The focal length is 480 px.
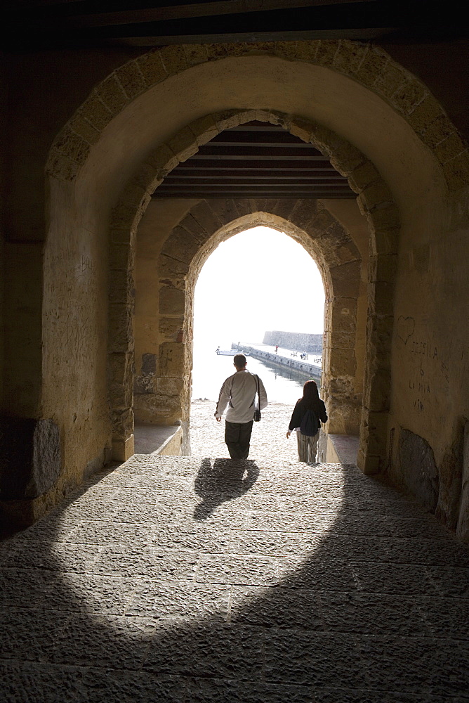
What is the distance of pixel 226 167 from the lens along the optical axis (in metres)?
4.48

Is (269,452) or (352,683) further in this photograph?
(269,452)

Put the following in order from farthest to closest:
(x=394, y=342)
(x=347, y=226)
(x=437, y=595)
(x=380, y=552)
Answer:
1. (x=347, y=226)
2. (x=394, y=342)
3. (x=380, y=552)
4. (x=437, y=595)

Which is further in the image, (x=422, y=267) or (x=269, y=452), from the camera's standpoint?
(x=269, y=452)

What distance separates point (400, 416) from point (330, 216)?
10.2 ft

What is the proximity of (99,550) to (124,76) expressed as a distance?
2542 mm

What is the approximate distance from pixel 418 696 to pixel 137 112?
10.5 feet

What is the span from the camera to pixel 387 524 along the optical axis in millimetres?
2678

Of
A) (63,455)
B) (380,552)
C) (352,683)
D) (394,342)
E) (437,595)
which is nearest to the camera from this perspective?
(352,683)

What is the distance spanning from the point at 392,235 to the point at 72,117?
7.54 ft

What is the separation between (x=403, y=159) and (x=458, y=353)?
1348mm

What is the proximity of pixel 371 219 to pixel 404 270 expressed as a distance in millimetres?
478

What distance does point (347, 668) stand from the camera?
1.58 m

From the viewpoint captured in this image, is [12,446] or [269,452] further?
[269,452]

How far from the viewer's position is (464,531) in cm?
243

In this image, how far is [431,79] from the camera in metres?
2.55

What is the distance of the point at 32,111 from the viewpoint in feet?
8.62

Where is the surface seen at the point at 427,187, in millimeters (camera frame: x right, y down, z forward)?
(1193, -1011, 2939)

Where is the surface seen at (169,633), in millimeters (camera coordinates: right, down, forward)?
(-237, 1028, 1738)

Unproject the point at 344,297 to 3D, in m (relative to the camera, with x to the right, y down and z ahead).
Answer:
(1.33, -0.66, 5.79)

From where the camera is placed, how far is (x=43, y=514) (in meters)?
2.70

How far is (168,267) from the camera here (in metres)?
5.81

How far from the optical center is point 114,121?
2.88m
